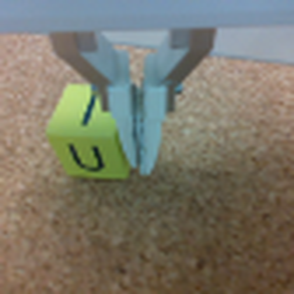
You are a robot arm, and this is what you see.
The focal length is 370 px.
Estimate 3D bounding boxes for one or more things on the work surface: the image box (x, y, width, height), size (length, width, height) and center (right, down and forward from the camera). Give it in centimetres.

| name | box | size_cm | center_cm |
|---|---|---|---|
| yellow-green letter cube | [46, 84, 84, 94] | [3.5, 3.3, 3.9] | [-2.6, -0.6, 19.1] |

